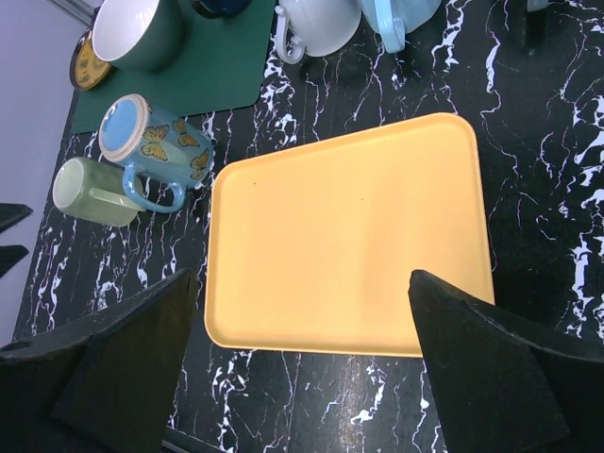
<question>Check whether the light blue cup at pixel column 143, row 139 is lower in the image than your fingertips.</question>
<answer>No.</answer>
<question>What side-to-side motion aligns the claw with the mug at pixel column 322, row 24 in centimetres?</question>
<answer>Probably 2.1 cm right.</answer>
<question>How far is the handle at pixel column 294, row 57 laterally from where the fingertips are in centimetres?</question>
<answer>That's 1.0 cm left.</answer>
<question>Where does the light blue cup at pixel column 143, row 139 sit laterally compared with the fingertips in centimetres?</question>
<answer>Around 17.6 cm left.</answer>
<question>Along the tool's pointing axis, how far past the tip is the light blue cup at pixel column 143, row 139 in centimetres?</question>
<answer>Around 25.9 cm forward.</answer>
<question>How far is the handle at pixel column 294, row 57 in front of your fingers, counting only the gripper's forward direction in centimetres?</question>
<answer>About 36.1 cm, forward only.</answer>
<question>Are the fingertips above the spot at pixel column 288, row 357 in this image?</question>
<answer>Yes.</answer>
